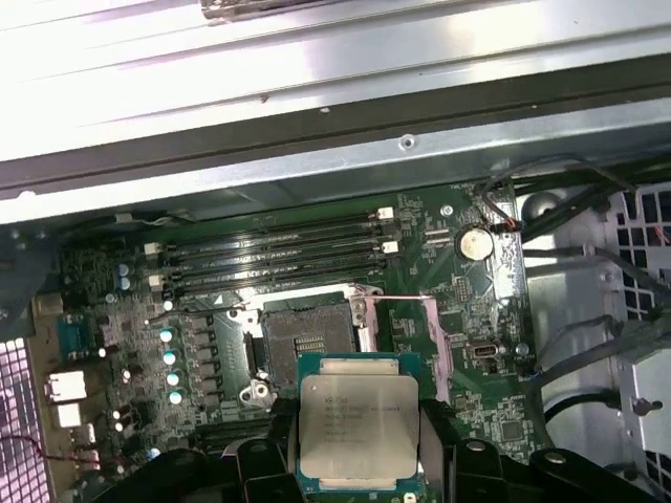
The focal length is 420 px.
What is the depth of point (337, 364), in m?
0.151
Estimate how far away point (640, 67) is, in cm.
11.4
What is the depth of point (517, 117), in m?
0.117
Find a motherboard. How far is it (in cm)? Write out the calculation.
Position in the image: (194, 316)
Edges: (60, 346), (528, 321)
Span in the image = sqrt((528 - 60)^2 + (346 - 321)^2) = 469 px
True span ≈ 30.6 cm
Distance from the camera = focal length * true span / span in the image = 420 * 30.6 / 469 = 27.4 cm
